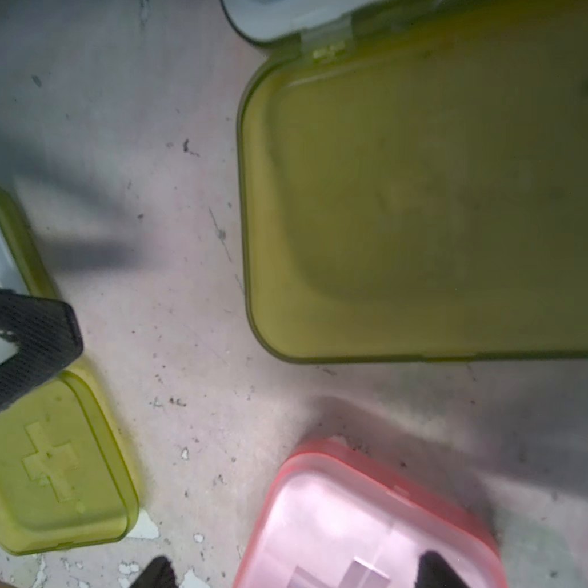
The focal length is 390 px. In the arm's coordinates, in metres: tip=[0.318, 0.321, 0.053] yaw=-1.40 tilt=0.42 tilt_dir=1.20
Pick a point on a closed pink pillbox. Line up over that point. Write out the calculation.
Closed pink pillbox: pixel (326, 524)
Spot straight below the gripper: (314, 513)
Gap right in the image ≈ 0.004 m
Gap up in the image ≈ -0.003 m
Image right, in the arm's axes = (cos(yaw), sin(yaw)) = (cos(-1.40), sin(-1.40)) = (0.170, -0.985)
Image up, in the arm's axes = (-sin(yaw), cos(yaw)) = (0.985, 0.170)
Move = gap right × image right + gap up × image up = 0.004 × (0.170, -0.985) + (-0.003) × (0.985, 0.170) = (-0.002, -0.004) m
New position = tip + move = (0.318, 0.321) + (-0.002, -0.004) = (0.316, 0.317) m
Distance to move = √((-0.002)² + (-0.004)²) = 0.004 m
Already lined up (within 0.02 m)? 0.004 < 0.02, so yes
